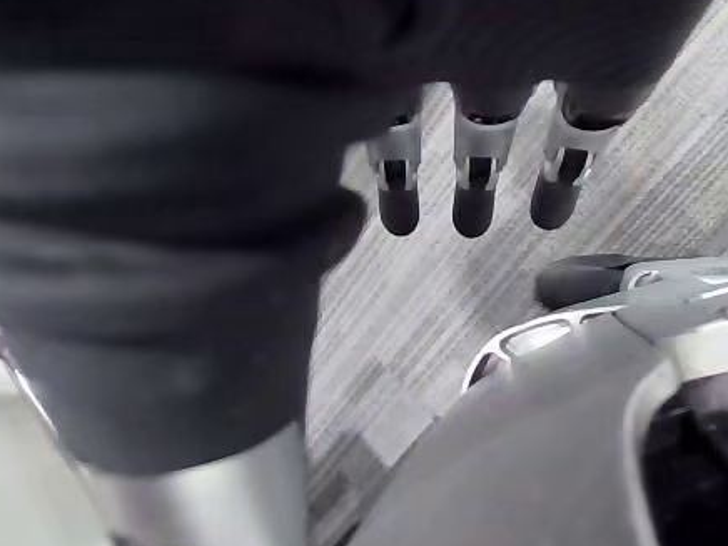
Question: If you measured from the camera, would pixel (708,199) or pixel (254,475) be closer?
Answer: pixel (254,475)

Question: Pixel (329,206) vs pixel (356,341): is the first one farther from the camera? (yes/no)
Answer: no

Question: is the camera less than 9 in away from pixel (708,222)
(yes/no)
Answer: no

